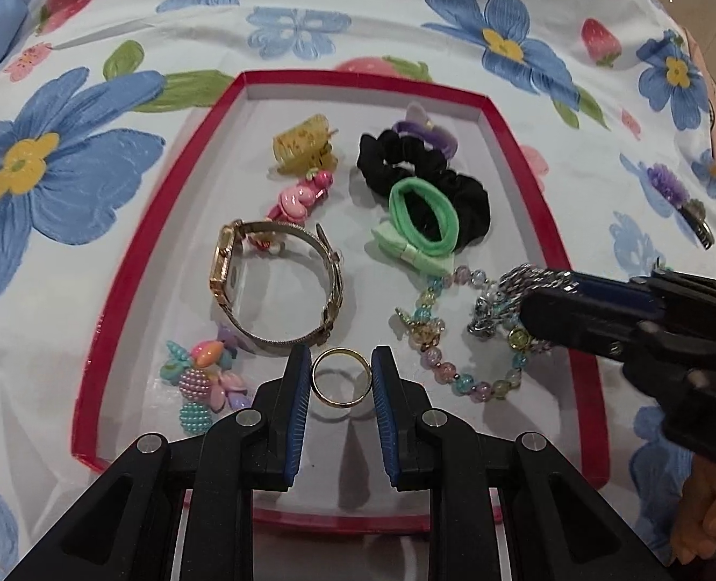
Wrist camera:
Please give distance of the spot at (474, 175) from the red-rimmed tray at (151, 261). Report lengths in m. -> 0.209 m
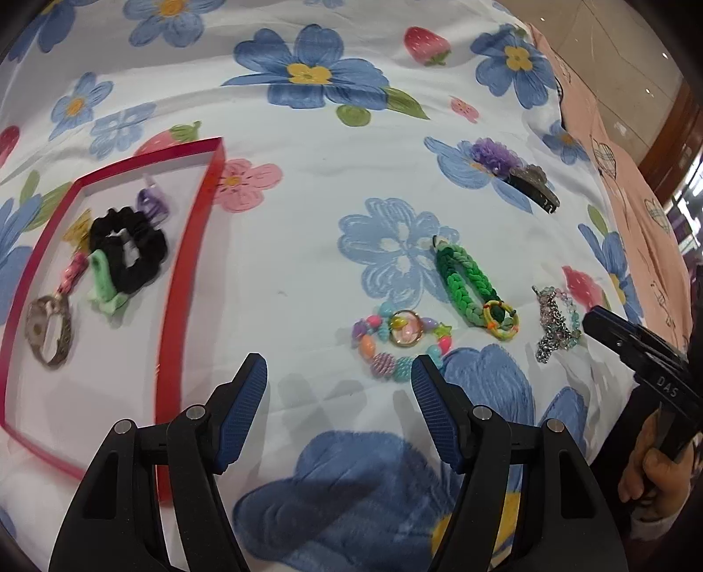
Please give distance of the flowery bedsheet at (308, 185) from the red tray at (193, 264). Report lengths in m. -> 0.120 m
